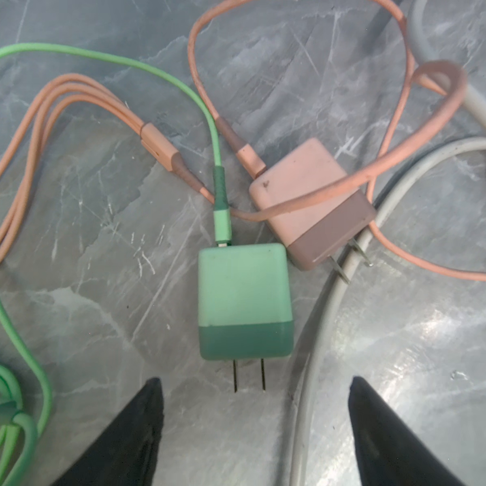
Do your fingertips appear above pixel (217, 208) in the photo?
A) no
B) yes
A) no
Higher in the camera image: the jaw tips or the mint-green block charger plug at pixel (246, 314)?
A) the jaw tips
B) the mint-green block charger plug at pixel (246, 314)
B) the mint-green block charger plug at pixel (246, 314)
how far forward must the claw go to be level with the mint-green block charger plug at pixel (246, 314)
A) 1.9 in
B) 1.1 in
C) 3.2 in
B) 1.1 in
